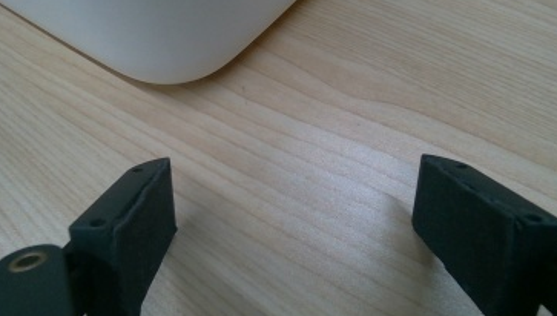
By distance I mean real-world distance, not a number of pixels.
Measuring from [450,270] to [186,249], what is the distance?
7.3cm

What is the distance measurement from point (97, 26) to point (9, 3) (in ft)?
0.246

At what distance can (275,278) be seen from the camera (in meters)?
0.101

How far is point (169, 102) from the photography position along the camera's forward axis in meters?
0.132

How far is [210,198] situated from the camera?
113mm

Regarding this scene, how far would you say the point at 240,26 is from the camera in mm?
127

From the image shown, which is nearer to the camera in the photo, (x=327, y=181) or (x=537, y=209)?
(x=537, y=209)

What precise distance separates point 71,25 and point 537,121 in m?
0.182

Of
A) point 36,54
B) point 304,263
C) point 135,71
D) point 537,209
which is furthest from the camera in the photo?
point 36,54

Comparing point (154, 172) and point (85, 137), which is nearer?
point (154, 172)

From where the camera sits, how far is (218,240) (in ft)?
0.349

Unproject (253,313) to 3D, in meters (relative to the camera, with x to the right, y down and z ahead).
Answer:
(-0.007, 0.045, 0.096)

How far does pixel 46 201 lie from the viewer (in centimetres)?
11.1

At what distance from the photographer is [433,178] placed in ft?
0.272

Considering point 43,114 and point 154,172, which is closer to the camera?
point 154,172

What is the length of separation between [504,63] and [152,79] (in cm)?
14.4

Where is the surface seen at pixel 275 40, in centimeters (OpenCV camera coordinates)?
(-0.2, -5.3, 14.9)

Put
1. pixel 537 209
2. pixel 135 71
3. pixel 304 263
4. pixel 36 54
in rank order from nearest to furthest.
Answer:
pixel 537 209 < pixel 304 263 < pixel 135 71 < pixel 36 54

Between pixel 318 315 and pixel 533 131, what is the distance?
4.10 inches

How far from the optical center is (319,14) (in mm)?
157

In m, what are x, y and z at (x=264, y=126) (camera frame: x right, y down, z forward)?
(-0.005, -0.012, 0.127)

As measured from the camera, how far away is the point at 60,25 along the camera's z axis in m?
0.129

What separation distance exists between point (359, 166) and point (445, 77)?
0.057 metres
